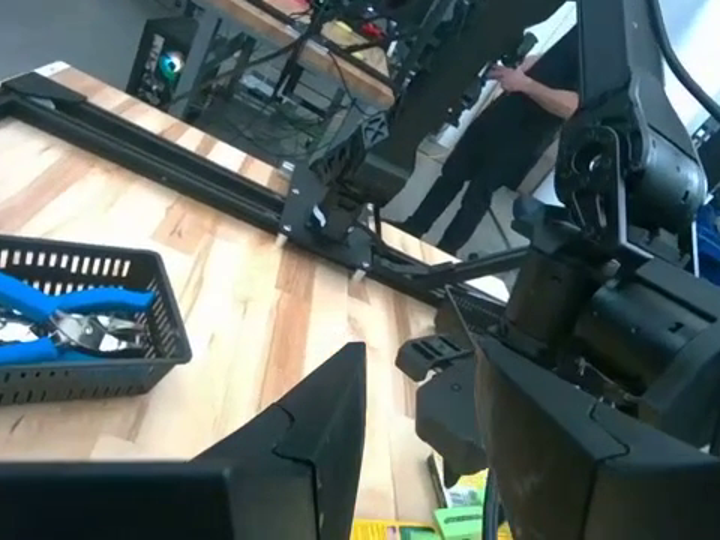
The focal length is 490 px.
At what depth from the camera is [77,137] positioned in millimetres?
543

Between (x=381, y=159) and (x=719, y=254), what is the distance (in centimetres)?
517.0

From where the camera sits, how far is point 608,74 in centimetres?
28.1

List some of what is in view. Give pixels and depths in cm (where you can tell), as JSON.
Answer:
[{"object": "blue-handled tools", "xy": [20, 314], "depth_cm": 31.8}, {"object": "table", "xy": [326, 57], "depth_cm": 167.0}, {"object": "black mesh tray", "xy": [41, 374]}]

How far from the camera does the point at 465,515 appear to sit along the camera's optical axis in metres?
0.380

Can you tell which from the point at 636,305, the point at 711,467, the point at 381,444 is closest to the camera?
the point at 711,467

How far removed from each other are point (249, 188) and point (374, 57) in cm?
157.6

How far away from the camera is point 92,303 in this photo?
33.9 cm

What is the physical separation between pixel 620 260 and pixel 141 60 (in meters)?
2.537

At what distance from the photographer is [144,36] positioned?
2.246 meters

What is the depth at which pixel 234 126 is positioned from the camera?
2.489m

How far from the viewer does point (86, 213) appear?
469mm

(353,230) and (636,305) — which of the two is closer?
(636,305)

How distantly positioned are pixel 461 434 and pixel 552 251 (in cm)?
11.3

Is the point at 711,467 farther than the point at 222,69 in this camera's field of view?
No

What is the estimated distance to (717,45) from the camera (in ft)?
10.739

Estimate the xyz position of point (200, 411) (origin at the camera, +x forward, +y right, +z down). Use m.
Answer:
(0.362, -0.118, 0.105)

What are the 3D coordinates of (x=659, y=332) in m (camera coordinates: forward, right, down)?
(0.210, 0.134, 0.028)
